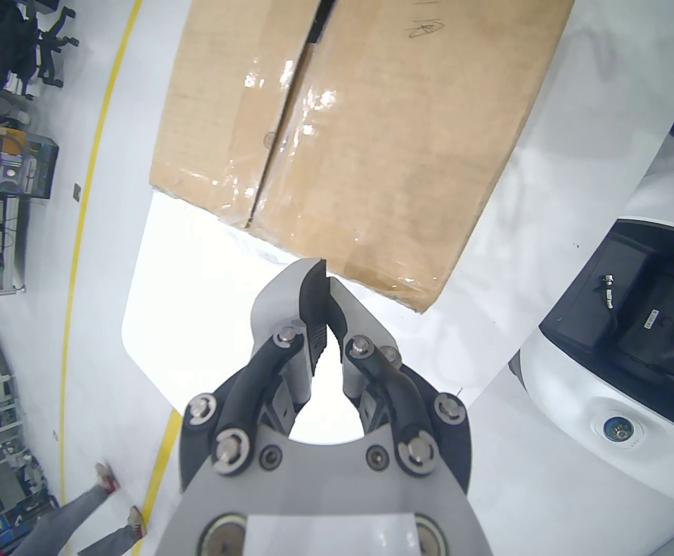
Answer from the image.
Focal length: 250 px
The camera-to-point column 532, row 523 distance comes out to 72.5 cm.
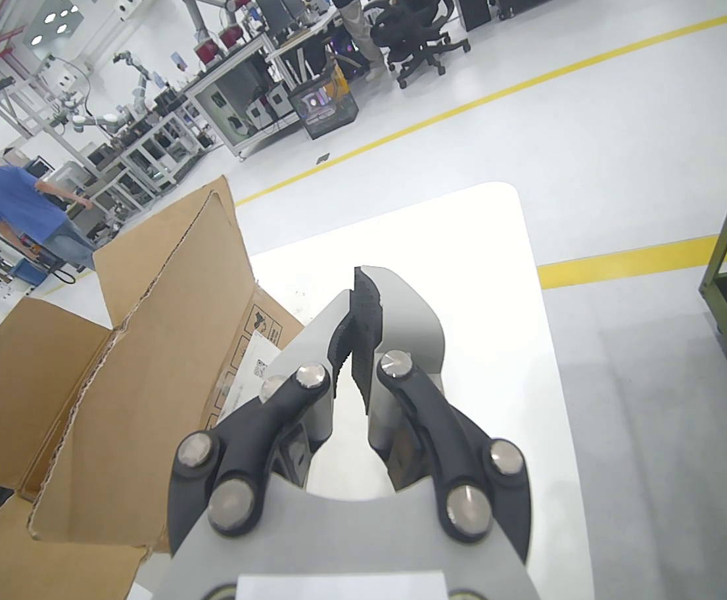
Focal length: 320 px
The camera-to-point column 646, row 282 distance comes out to 86.3 cm.
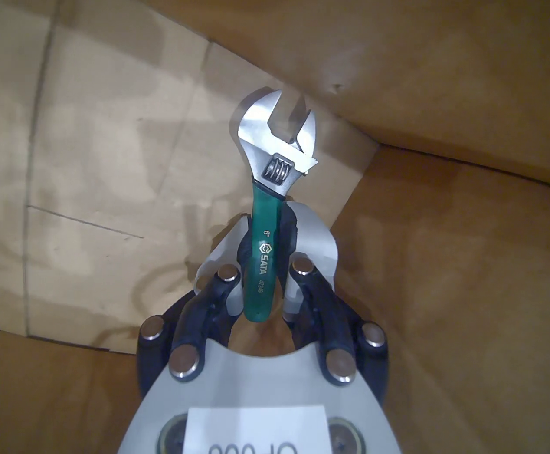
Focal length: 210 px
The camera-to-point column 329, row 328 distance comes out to 6.7 cm.
